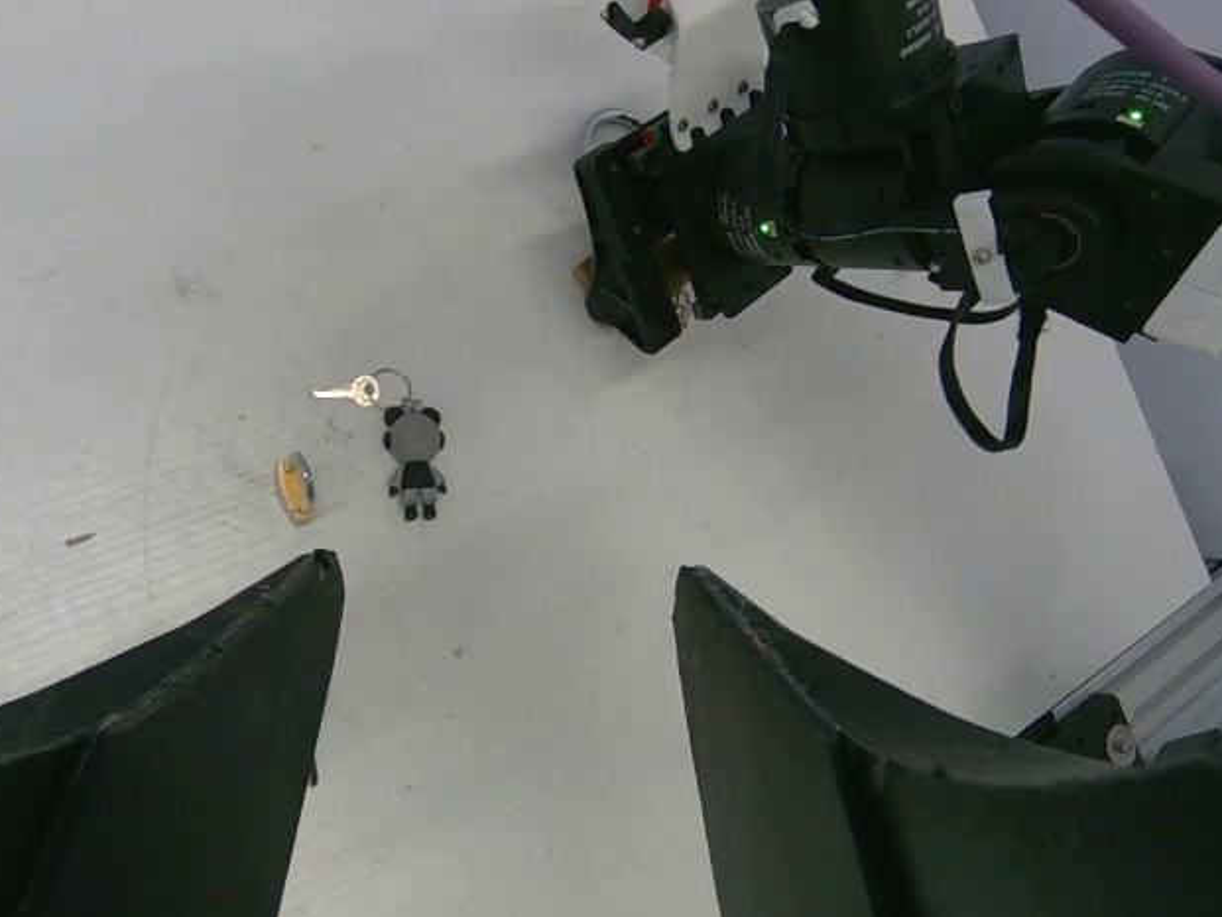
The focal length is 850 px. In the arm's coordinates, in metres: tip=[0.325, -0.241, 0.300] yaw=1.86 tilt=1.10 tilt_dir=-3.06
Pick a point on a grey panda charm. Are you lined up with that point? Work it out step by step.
Grey panda charm: pixel (412, 439)
Going straight down, the gripper lands at: (300, 609)
Error right in the picture ~ 0.048 m
Error up in the picture ~ 0.086 m
Picture right, in the arm's axes = (cos(yaw), sin(yaw)) = (cos(1.86), sin(1.86)) = (-0.285, 0.958)
Picture up, in the arm's axes = (-sin(yaw), cos(yaw)) = (-0.958, -0.285)
Move = error right * picture right + error up * picture up = 0.048 * (-0.285, 0.958) + 0.086 * (-0.958, -0.285) = (-0.096, 0.021) m
New position = tip + move = (0.325, -0.241) + (-0.096, 0.021) = (0.229, -0.220) m
Length of the move = sqrt((-0.096)**2 + 0.021**2) = 0.098 m
Lined up (within 0.02 m)? 0.098 >= 0.02, so no
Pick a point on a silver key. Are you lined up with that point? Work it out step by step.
Silver key: pixel (361, 390)
Going straight down, the gripper lands at: (300, 609)
Error right in the picture ~ 0.023 m
Error up in the picture ~ 0.112 m
Picture right, in the arm's axes = (cos(yaw), sin(yaw)) = (cos(1.86), sin(1.86)) = (-0.285, 0.958)
Picture up, in the arm's axes = (-sin(yaw), cos(yaw)) = (-0.958, -0.285)
Move = error right * picture right + error up * picture up = 0.023 * (-0.285, 0.958) + 0.112 * (-0.958, -0.285) = (-0.114, -0.010) m
New position = tip + move = (0.325, -0.241) + (-0.114, -0.010) = (0.211, -0.251) m
Length of the move = sqrt((-0.114)**2 + (-0.010)**2) = 0.114 m
Lined up (within 0.02 m)? 0.114 >= 0.02, so no
